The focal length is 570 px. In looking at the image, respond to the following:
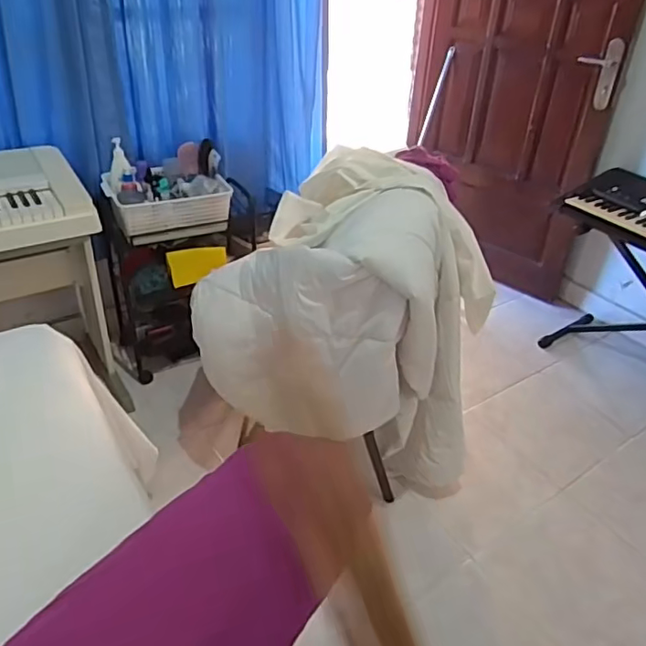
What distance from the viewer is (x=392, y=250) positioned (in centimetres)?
119.3

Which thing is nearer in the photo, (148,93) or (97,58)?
(97,58)

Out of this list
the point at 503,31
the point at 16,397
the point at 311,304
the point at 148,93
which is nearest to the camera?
the point at 16,397

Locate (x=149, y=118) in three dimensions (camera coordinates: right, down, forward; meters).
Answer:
(-0.558, -0.662, 1.826)

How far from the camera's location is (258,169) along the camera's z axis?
7.380ft

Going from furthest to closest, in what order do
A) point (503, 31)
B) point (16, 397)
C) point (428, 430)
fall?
point (503, 31) > point (428, 430) > point (16, 397)

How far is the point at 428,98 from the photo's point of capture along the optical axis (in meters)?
2.498

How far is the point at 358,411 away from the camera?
130.7 cm

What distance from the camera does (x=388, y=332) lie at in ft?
3.956

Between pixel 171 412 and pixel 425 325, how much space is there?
997 mm

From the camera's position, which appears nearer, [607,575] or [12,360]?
[12,360]

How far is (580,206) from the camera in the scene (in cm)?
193.0

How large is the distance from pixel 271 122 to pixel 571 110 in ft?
3.871

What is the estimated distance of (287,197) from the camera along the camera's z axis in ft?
4.242

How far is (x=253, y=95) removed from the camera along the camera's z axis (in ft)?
6.571

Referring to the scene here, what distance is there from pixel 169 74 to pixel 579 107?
152.9 cm

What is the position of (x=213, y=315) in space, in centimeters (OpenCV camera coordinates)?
(-26.4, -2.0, 139.3)

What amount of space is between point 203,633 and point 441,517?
3.445ft

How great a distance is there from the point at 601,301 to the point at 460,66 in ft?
3.852

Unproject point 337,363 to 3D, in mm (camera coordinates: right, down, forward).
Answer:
(34, 87, 1261)

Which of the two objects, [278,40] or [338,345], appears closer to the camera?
[338,345]

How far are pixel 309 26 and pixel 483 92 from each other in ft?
2.862

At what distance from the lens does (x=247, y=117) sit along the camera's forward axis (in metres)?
2.032
